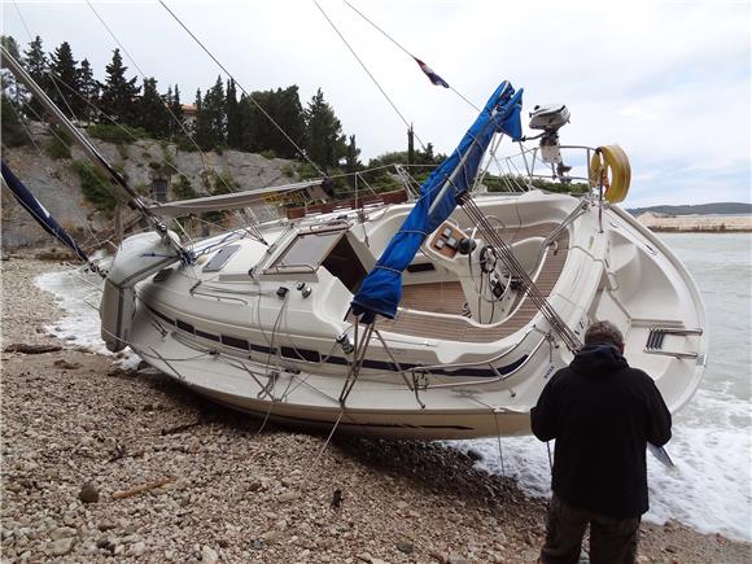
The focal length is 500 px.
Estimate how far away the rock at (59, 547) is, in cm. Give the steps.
Opposite edges: (47, 549), (74, 543)
Physical span ~ 17.0 cm
Apparent span = sqrt((74 - 47)**2 + (549 - 543)**2) = 28 px
Distance = focal length * physical span / apparent span = 500 * 17.0 / 28 = 303.6 cm
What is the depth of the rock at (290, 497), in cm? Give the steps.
Opposite edges: (277, 500), (300, 493)
Physical span ~ 18.2 cm
Apparent span = sqrt((300 - 277)**2 + (500 - 493)**2) = 24 px
Distance = focal length * physical span / apparent span = 500 * 18.2 / 24 = 379.2 cm
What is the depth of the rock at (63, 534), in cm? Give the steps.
Opposite edges: (49, 534), (76, 530)
Physical span ~ 17.2 cm
Apparent span = sqrt((76 - 49)**2 + (534 - 530)**2) = 27 px
Distance = focal length * physical span / apparent span = 500 * 17.2 / 27 = 318.5 cm
